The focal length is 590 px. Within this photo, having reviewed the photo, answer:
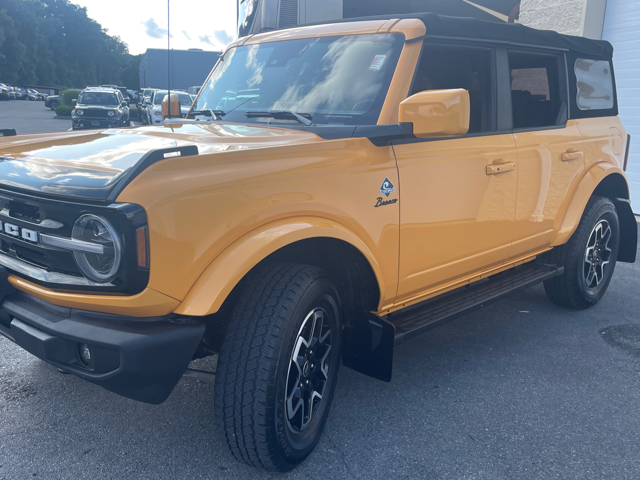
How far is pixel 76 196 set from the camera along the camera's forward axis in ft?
6.73

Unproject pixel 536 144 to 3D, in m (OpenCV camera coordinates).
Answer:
(1.36, -0.60, 3.85)

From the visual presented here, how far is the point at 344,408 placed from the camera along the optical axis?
124 inches

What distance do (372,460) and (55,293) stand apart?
156 centimetres

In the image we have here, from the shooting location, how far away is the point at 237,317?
235 centimetres

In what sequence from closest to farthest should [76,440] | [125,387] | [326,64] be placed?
[125,387] → [76,440] → [326,64]

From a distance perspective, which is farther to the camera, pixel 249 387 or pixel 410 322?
pixel 410 322

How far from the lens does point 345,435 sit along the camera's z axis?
2889mm

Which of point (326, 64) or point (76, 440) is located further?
point (326, 64)

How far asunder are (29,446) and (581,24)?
9967mm

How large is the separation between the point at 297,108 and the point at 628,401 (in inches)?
96.2

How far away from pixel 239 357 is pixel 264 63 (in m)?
2.00

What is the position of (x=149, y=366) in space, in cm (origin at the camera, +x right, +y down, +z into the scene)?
(-60, 44, 204)

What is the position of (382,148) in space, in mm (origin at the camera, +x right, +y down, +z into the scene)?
(289, -429, 2817)

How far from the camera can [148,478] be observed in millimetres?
2468

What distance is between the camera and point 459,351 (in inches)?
156

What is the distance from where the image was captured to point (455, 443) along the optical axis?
2851 millimetres

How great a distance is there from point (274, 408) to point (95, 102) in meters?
22.9

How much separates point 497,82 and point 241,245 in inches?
84.4

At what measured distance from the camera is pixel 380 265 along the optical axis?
2.82m

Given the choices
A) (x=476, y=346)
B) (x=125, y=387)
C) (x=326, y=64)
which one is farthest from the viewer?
(x=476, y=346)

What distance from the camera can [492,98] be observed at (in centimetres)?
358
